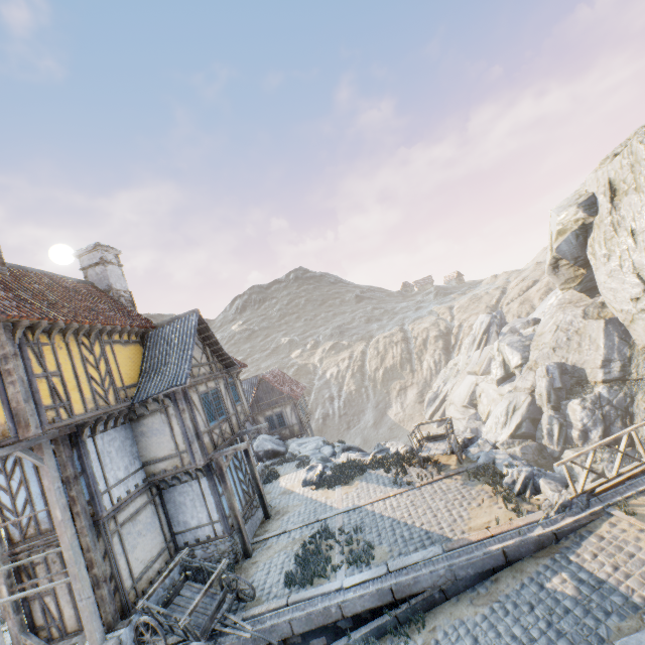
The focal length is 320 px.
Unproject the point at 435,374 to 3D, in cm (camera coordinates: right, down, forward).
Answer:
(1807, 827, 5141)

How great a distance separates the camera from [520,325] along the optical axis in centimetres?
3778

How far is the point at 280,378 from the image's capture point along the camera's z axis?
31469 mm

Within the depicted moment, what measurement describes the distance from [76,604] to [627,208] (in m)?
35.3

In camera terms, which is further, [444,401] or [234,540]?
[444,401]

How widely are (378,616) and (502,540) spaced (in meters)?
3.96

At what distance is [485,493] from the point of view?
439 inches

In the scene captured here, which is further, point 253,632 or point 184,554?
point 184,554

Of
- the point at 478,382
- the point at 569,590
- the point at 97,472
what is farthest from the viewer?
the point at 478,382

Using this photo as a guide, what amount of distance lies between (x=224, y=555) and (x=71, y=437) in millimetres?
6961

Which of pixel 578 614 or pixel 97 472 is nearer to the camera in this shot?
pixel 578 614

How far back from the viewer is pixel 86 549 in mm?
9336

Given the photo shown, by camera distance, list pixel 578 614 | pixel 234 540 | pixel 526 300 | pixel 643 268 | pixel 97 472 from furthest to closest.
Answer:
1. pixel 526 300
2. pixel 643 268
3. pixel 234 540
4. pixel 97 472
5. pixel 578 614

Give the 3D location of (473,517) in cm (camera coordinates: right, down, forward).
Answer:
(475, 615, 1016)

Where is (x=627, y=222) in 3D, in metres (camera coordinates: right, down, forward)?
(21.18, -6.97, 22.41)

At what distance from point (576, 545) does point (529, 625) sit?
239 centimetres

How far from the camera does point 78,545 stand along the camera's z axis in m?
8.96

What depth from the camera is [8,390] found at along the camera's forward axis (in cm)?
814

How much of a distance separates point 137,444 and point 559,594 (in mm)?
13457

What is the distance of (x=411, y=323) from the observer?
73375mm

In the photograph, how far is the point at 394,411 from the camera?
161 ft

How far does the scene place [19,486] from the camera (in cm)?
986

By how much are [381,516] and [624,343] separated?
82.7ft
